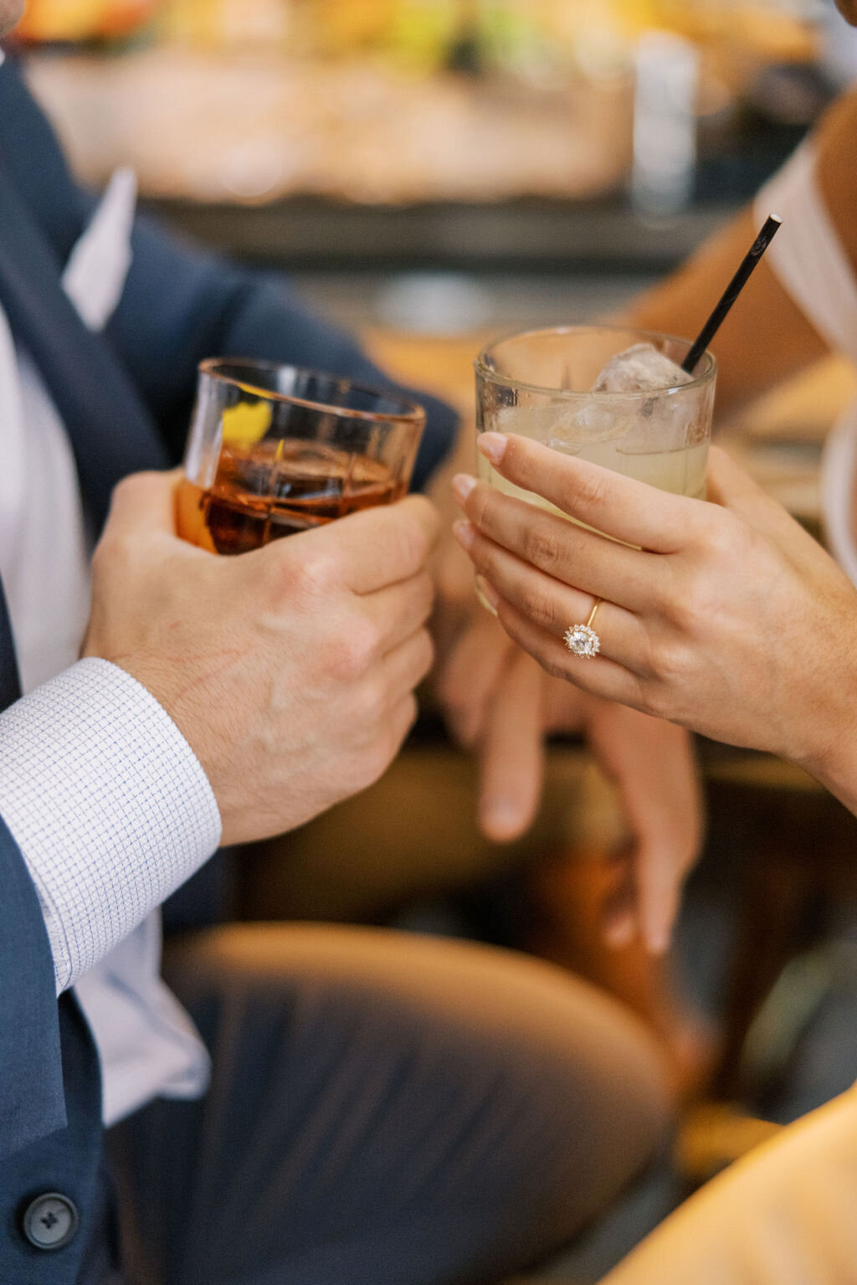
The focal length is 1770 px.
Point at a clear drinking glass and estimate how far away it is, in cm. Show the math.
Pixel: (597, 419)
Opposite edges: (478, 375), (710, 434)
Apparent span = sqrt((710 - 478)^2 + (434 - 375)^2) = 239 px
Actual span ≈ 8.2 cm
Distance from the camera = focal length * actual span / apparent span = 1770 * 8.2 / 239 = 60.7 cm
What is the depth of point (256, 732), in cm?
61.6
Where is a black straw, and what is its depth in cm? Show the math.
Pixel: (731, 293)
Opposite edges: (685, 370), (777, 218)
Apparent span = sqrt((777 - 685)^2 + (370 - 218)^2) = 178 px
Actual span ≈ 6.0 cm
Distance from the camera = focal length * actual span / apparent span = 1770 * 6.0 / 178 = 59.7 cm
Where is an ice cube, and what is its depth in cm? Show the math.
Pixel: (640, 372)
Opposite edges: (597, 377), (691, 375)
Apparent span = sqrt((691 - 597)^2 + (377 - 375)^2) = 94 px
Actual span ≈ 3.3 cm
Distance from the camera = focal length * actual span / apparent span = 1770 * 3.3 / 94 = 62.1 cm
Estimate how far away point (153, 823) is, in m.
0.610
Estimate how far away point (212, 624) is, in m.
0.613
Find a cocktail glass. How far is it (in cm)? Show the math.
Pixel: (288, 453)
Opposite edges: (185, 475), (424, 422)
Apparent span = sqrt((424 - 185)^2 + (475 - 422)^2) = 245 px
Actual span ≈ 9.2 cm
Distance from the camera = focal length * actual span / apparent span = 1770 * 9.2 / 245 = 66.5 cm
